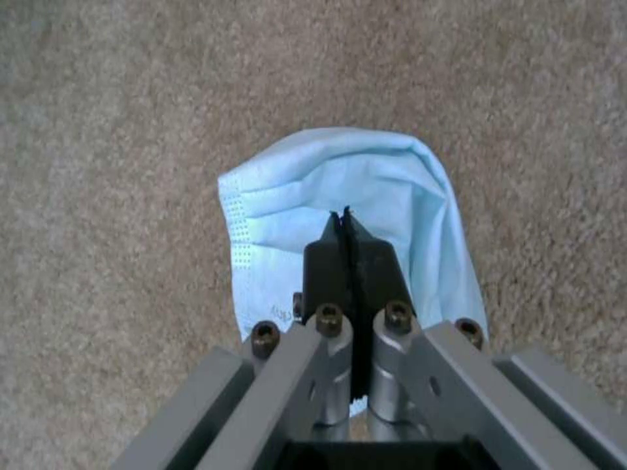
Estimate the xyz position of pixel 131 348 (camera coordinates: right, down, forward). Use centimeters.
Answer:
(-10.0, 4.6, 17.4)

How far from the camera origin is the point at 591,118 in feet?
0.439

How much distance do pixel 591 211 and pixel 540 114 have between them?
0.126 ft

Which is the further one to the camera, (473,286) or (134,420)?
(134,420)

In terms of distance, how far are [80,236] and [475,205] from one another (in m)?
0.200

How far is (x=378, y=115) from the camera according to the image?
145 millimetres

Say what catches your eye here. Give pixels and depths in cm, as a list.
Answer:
- light blue face mask [339,188]: 13.5 cm

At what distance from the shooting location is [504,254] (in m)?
0.145

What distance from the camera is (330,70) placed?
0.145 m

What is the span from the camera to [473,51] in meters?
0.137

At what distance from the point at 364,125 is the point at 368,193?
1.09 inches

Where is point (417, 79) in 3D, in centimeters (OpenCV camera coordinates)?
(4.6, -5.3, 14.1)

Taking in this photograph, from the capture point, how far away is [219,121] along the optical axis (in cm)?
15.3

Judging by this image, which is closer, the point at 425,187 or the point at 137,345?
the point at 425,187

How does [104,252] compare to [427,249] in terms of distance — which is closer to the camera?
[427,249]

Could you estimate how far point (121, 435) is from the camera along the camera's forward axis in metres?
0.182

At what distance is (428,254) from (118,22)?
166 mm

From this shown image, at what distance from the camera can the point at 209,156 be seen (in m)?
0.156
